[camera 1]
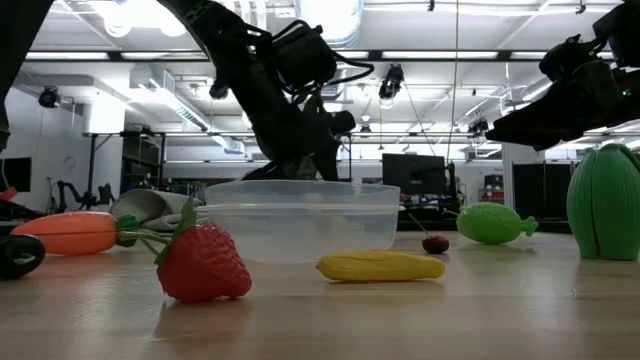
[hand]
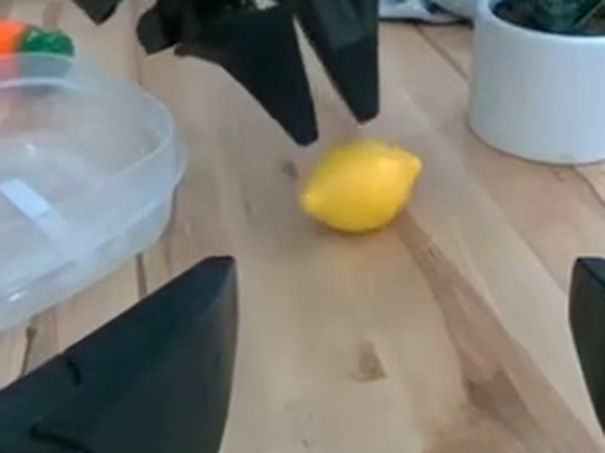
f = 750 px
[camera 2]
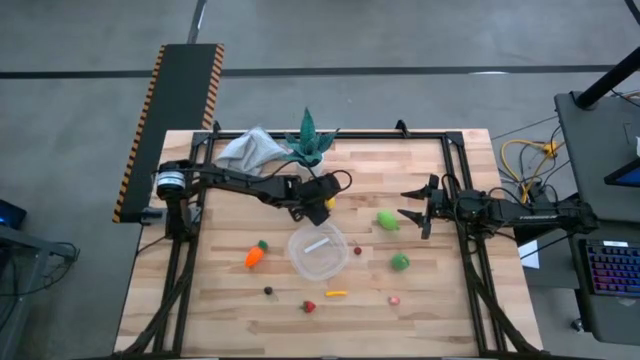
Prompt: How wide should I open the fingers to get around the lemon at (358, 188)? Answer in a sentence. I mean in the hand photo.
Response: The lemon at (358, 188) is roughly 4.7 centimetres across.

